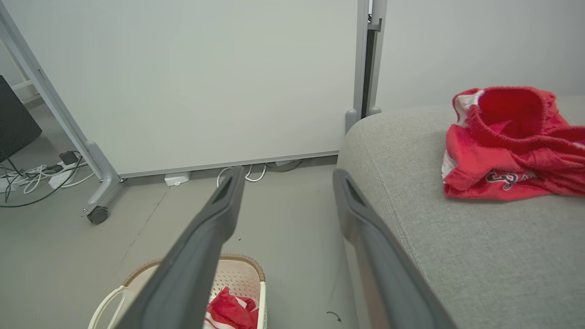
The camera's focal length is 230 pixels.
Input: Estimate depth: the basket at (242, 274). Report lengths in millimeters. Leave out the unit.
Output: 472
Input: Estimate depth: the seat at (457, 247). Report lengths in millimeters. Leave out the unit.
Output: 216
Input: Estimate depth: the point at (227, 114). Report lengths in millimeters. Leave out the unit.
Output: 758
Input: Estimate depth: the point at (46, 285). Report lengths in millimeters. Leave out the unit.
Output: 607
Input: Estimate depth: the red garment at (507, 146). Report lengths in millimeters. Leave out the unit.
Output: 232
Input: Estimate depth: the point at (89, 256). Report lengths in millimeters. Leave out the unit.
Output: 681
